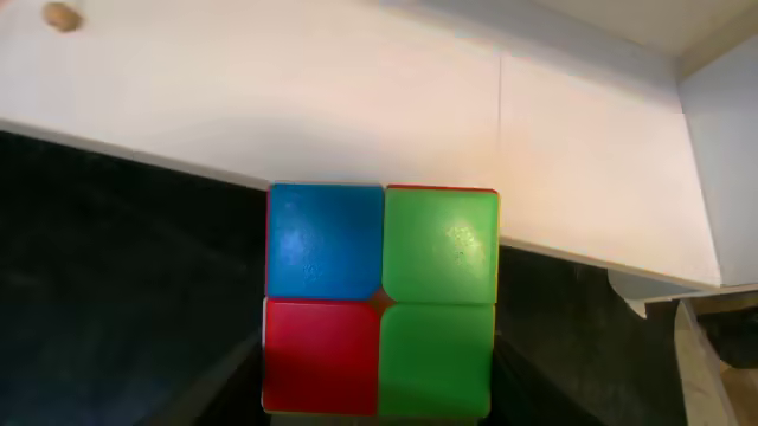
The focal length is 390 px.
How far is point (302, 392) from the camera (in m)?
0.082
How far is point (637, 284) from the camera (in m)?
0.322
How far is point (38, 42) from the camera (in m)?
0.186
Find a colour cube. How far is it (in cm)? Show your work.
Location: (383, 255)
Endpoints: (267, 296), (493, 304)
Apparent size = √((493 − 267)² + (304 − 296)²) = 226 px
Actual size ≈ 4.8 cm
Distance from the camera = focal length × actual size ÷ apparent size = 390 × 4.8 ÷ 226 = 8.3 cm
